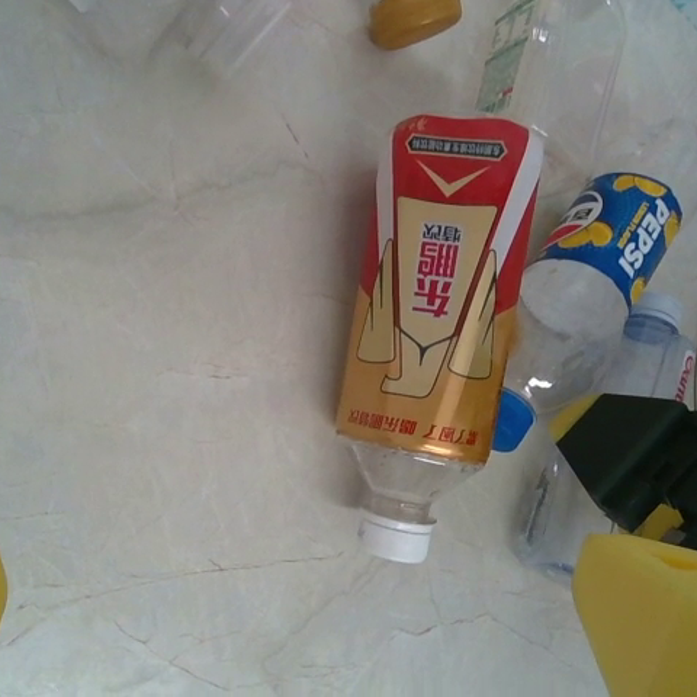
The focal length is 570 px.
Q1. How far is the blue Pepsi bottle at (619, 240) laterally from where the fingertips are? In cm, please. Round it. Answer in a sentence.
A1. The lateral move that lines the hand up with the blue Pepsi bottle at (619, 240) is 17cm to the right.

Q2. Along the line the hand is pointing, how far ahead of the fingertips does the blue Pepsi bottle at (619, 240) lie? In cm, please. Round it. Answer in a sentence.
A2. The fingertips would draw even with the blue Pepsi bottle at (619, 240) after a forward move of 22cm.

